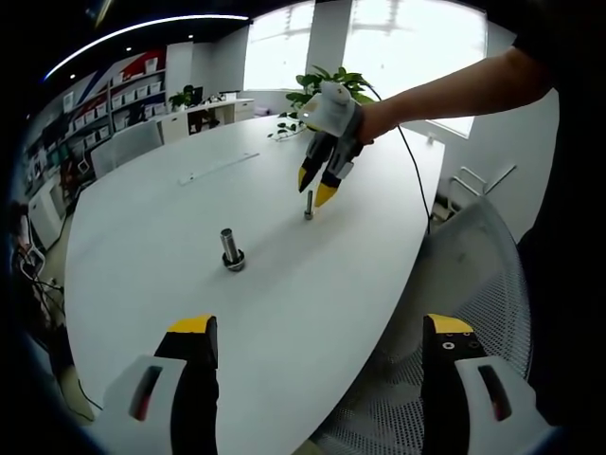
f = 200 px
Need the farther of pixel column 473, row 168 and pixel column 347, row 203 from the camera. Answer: Pixel column 473, row 168.
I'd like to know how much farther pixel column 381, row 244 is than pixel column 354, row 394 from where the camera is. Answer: 18.8 centimetres.
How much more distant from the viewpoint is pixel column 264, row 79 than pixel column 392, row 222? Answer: 254.6 centimetres.
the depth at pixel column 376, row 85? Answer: 204.9 centimetres.
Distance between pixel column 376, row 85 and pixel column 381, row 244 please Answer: 268.0 centimetres.
